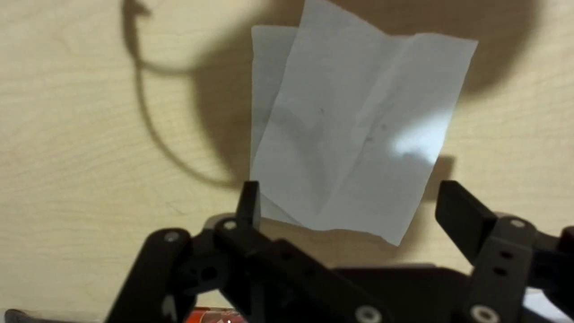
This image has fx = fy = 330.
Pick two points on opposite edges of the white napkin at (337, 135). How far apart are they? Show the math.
Real span ≈ 16.5 cm
Endpoints: (312, 228), (368, 24)
Apparent span = √((368 − 312)² + (228 − 24)²) = 212 px
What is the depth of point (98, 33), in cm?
24.2
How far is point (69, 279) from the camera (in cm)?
37.8
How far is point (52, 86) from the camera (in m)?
0.268
